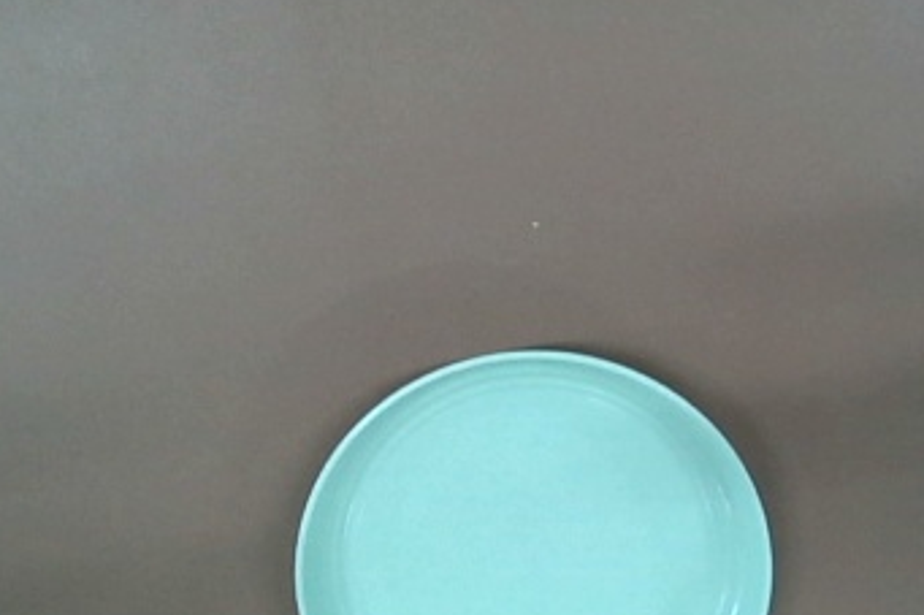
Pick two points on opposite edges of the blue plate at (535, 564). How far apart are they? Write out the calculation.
Physical size ≈ 19.8 cm
Opposite edges: (296, 570), (770, 570)
Apparent size = 770 - 296 = 474 px
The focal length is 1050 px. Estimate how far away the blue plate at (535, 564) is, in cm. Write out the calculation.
Distance from the camera = focal length · physical size / apparent size = 1050 · 19.8 / 474 = 43.9 cm
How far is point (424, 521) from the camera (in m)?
0.451
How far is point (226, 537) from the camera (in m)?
0.456
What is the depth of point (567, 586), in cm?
45.8
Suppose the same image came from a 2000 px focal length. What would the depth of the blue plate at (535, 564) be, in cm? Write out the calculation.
Distance from the camera = focal length · physical size / apparent size = 2000 · 19.8 / 474 = 83.5 cm
